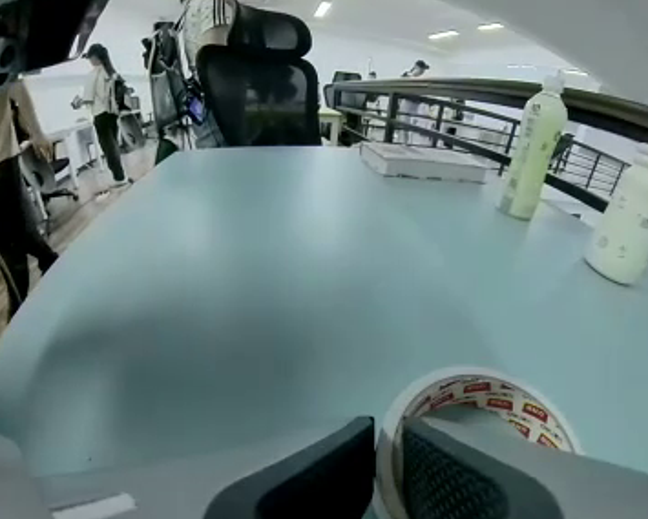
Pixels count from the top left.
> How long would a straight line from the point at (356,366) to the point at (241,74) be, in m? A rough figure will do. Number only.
0.87
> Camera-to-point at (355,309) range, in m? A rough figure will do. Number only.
0.20
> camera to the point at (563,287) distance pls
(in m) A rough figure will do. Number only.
0.21
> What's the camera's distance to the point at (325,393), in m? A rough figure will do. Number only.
0.14
